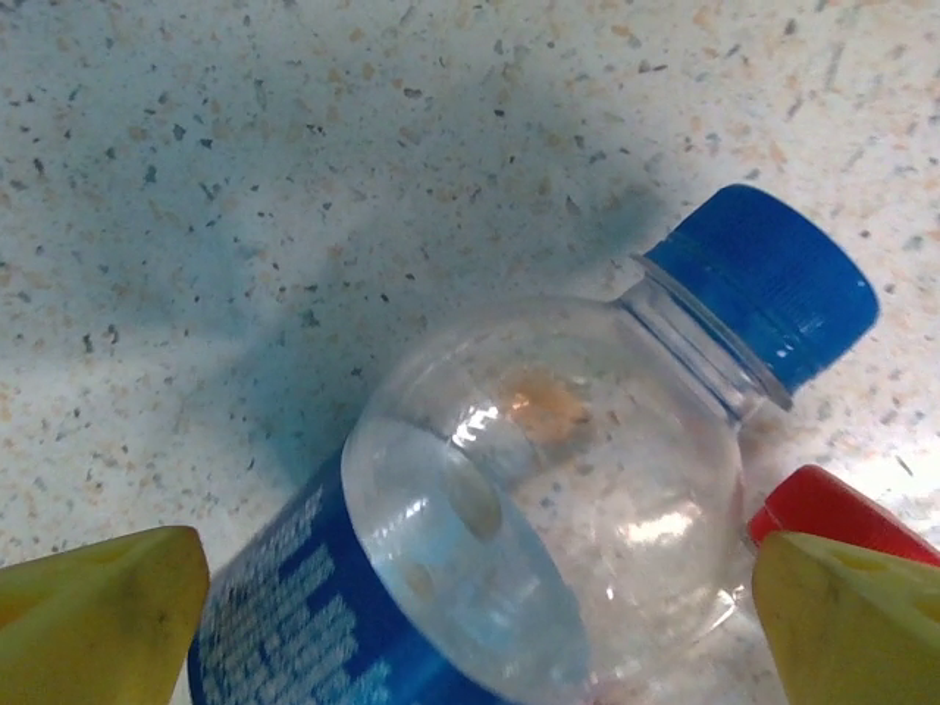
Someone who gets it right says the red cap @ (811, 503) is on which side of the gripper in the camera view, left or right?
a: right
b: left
a
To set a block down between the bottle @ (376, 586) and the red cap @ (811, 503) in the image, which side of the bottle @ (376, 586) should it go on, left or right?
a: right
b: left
a
